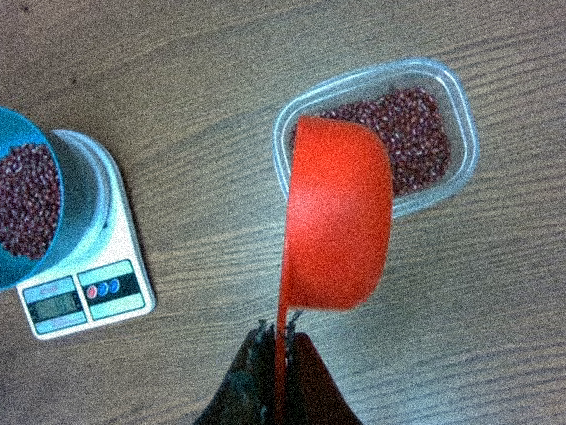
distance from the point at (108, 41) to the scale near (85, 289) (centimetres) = 27.9
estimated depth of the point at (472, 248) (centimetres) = 35.9
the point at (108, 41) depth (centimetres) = 43.4
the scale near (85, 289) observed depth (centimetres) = 41.7
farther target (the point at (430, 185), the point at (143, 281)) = point at (143, 281)
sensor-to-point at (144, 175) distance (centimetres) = 42.5
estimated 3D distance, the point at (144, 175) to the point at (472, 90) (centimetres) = 34.8
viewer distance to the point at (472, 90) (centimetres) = 36.0
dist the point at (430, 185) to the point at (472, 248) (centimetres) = 8.1
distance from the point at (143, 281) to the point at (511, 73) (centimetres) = 41.8
